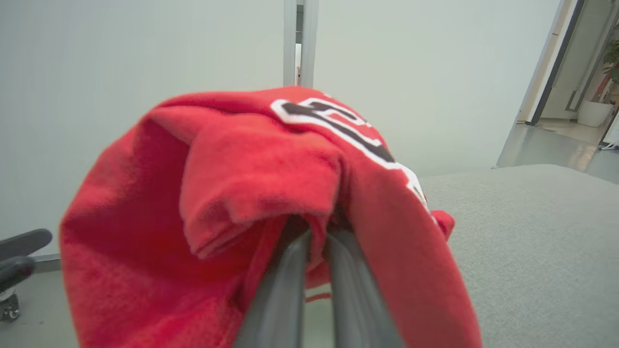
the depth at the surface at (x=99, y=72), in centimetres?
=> It's 51.8 cm away.
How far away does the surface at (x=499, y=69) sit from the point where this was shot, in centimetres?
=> Around 86.9 cm.
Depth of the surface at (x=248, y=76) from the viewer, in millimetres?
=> Looks like 625 mm.
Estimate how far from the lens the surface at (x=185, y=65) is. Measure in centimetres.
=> I'd estimate 56.8 cm.
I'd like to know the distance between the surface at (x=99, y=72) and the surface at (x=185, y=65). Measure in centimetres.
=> Approximately 18.7 cm.
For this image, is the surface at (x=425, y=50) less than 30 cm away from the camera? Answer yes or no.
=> no
